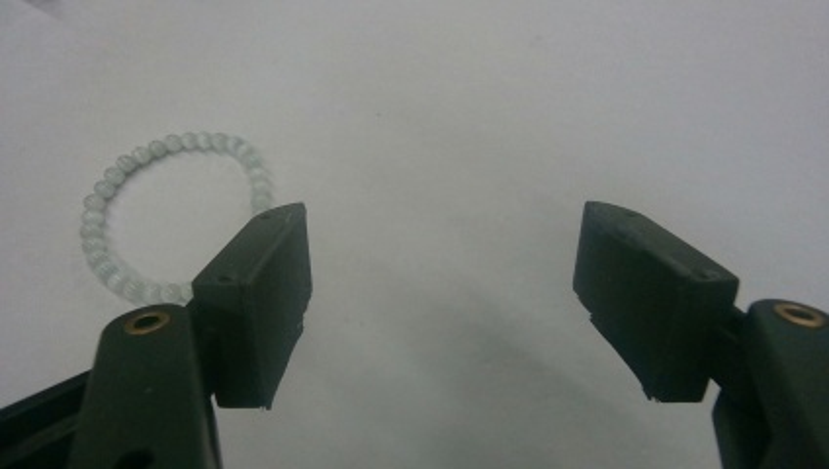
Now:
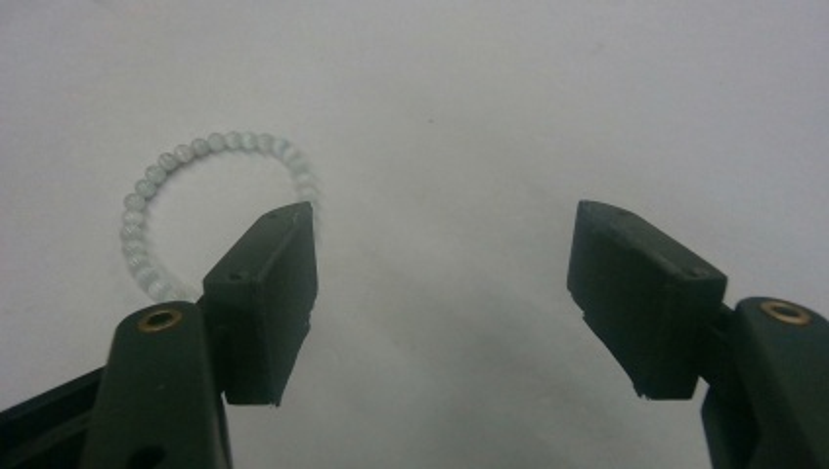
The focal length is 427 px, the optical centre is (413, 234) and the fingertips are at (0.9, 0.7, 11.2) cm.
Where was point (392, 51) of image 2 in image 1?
[345, 53]
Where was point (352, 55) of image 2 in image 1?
[306, 58]
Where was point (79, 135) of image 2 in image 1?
[39, 142]
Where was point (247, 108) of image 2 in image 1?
[202, 110]
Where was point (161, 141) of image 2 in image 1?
[119, 144]
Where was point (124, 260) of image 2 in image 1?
[84, 257]
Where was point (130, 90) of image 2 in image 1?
[88, 98]
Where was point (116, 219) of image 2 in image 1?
[76, 219]
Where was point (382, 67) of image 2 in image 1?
[335, 68]
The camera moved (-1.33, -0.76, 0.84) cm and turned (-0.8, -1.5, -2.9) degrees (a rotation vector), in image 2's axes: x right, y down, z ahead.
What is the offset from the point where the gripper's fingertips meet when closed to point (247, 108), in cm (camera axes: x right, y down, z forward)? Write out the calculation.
In image 1: (202, 110)
Lens distortion: small
With the camera's turn undone = (202, 110) rotated by (0.8, 1.5, 2.9) degrees = (221, 95)
Parallax in x = 221 − 247 = -26 px
Pixels from centre = 221 − 413 = -192 px
Depth = (focal length × move right − pixels from centre × move ahead) ÷ parallax = (427 × (-1.33) − (-192) × 0.84) ÷ (-26) = (-567.91 − (-161.28)) ÷ (-26) = -406.63 ÷ (-26) = 15.6 cm
Right of the camera = (x − centre x) × depth ÷ focal length = (247 − 413) × 15.6 ÷ 427 = -6.1 cm
Down from the camera = (y − centre y) × depth ÷ focal length = (108 − 234) × 15.6 ÷ 427 = -4.6 cm
Offset = (right, down, depth) − fingertips = (-6.1, -4.6, 15.6) − (0.9, 0.7, 11.2) = (-7.0, -5.3, 4.4) cm
Would closing now pinch that exact spot? no
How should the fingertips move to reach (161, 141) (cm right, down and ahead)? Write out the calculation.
In image 1: (119, 144)
Lens distortion: small
With the camera's turn undone = (119, 144) rotated by (0.8, 1.5, 2.9) degrees = (139, 125)
Parallax in x = 139 − 161 = -22 px
Pixels from centre = 139 − 413 = -274 px
Depth = (focal length × move right − pixels from centre × move ahead) ÷ parallax = (427 × (-1.33) − (-274) × 0.84) ÷ (-22) = (-567.91 − (-230.16)) ÷ (-22) = -337.75 ÷ (-22) = 15.4 cm
Right of the camera = (x − centre x) × depth ÷ focal length = (161 − 413) × 15.4 ÷ 427 = -9.1 cm
Down from the camera = (y − centre y) × depth ÷ focal length = (141 − 234) × 15.4 ÷ 427 = -3.4 cm
Offset = (right, down, depth) − fingertips = (-9.1, -3.4, 15.4) − (0.9, 0.7, 11.2) = (-10.0, -4.1, 4.2) cm
Would closing now pinch that exact spot? no
